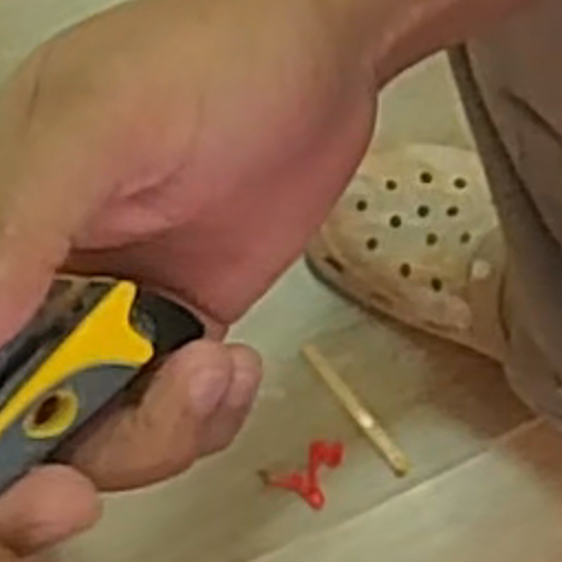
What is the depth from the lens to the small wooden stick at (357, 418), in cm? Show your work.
Edge pixels: (304, 345), (407, 474)
Actual span across the view ≈ 10.1 cm
Apparent span = √((407 - 304)² + (474 - 345)²) = 165 px
Focal length ≈ 1350 px
Depth = focal length · actual span / apparent span = 1350 · 10.1 / 165 = 82.6 cm
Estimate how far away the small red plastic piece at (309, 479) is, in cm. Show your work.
Edge pixels: (339, 441), (305, 503)
Actual span across the view ≈ 4.3 cm
Apparent span = √((339 - 305)² + (503 - 441)²) = 71 px
Depth = focal length · actual span / apparent span = 1350 · 4.3 / 71 = 81.8 cm
